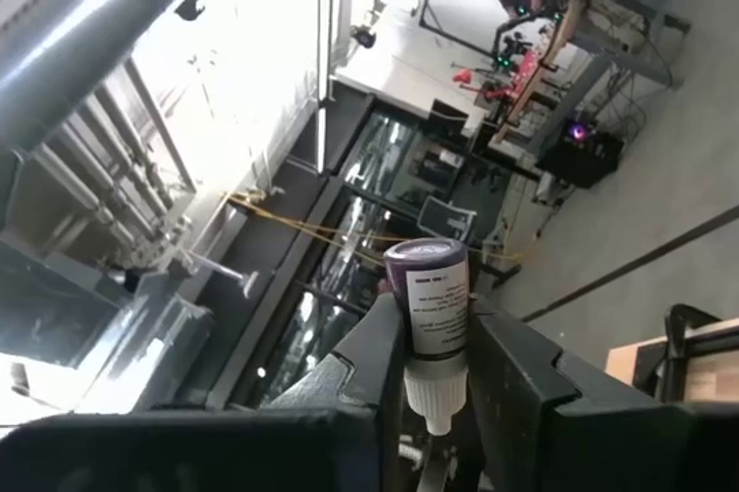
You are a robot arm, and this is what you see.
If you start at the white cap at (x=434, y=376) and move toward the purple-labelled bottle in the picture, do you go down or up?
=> up
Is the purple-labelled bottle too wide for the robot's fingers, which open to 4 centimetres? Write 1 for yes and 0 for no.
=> 0
